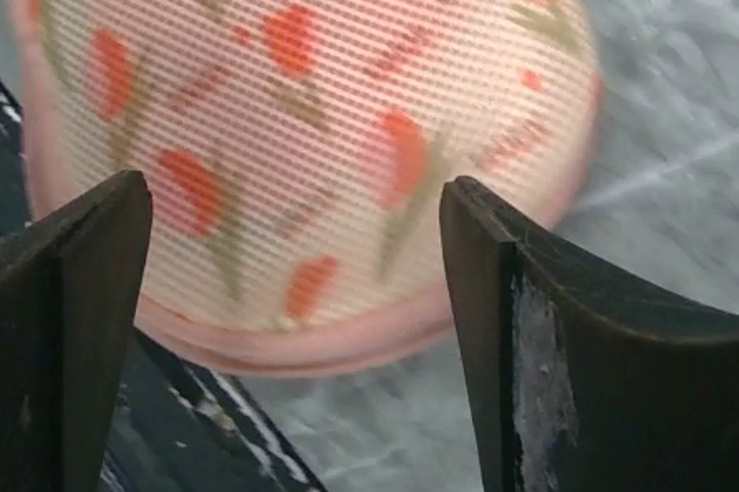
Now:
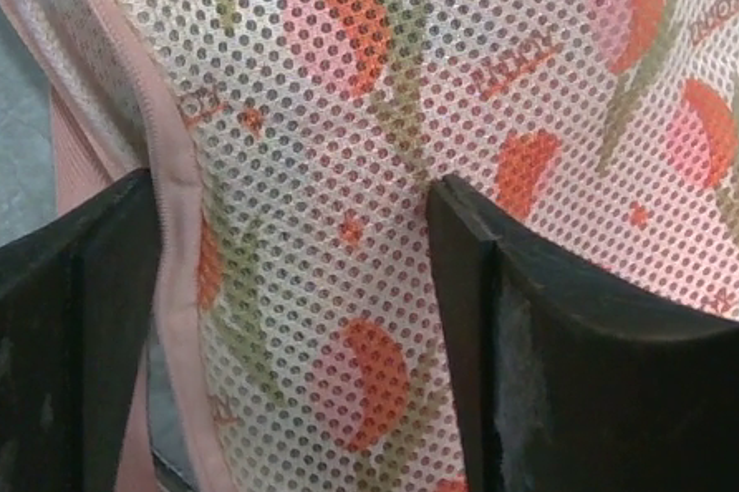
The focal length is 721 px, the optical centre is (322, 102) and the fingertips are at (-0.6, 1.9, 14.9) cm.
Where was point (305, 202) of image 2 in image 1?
out of view
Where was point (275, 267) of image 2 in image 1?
[61, 1]
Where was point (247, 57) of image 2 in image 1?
out of view
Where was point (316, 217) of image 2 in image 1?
out of view
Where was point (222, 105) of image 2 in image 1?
out of view
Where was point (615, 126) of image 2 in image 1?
out of view
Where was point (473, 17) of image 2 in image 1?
out of view
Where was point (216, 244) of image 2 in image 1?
out of view
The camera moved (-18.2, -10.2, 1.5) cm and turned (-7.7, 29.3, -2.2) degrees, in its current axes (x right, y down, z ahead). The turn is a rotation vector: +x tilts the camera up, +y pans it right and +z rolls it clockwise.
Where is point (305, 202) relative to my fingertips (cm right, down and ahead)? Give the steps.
Match in image 1: out of view, so can't triangulate
Estimated depth: about 14.6 cm
Right of the camera = (x - centre x) * depth / focal length = (305 - 322) * 14.6 / 721 = -0.3 cm
Down from the camera = (y - centre y) * depth / focal length = (202 - 102) * 14.6 / 721 = 2.0 cm
Offset = (right, down, depth) - fingertips = (-0.3, 2.0, 14.6) - (-0.6, 1.9, 14.9) = (0.3, 0.1, -0.3) cm
If I closed now, would that point be between the fingertips? yes
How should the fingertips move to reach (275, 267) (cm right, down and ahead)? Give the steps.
Match in image 1: (61, 1)
Lens distortion: small
Corrected for the turn = (61, 1) rotated by (7.7, -29.3, 2.2) degrees = (-530, -197)
Parallax in x = -530 - 275 = -805 px
Pixels from centre = -530 - 322 = -852 px
Depth = (focal length * move right - pixels from centre * move ahead) / parallax = (721 * (-18.2) - (-852) * 1.5) / (-805) = (-13122.2 - (-1278)) / (-805) = -11844.2 / (-805) = 14.7 cm
Right of the camera = (x - centre x) * depth / focal length = (275 - 322) * 14.7 / 721 = -1.0 cm
Down from the camera = (y - centre y) * depth / focal length = (267 - 102) * 14.7 / 721 = 3.4 cm
Offset = (right, down, depth) - fingertips = (-1.0, 3.4, 14.7) - (-0.6, 1.9, 14.9) = (-0.4, 1.5, -0.2) cm
If I closed now, would that point be between the fingertips? yes
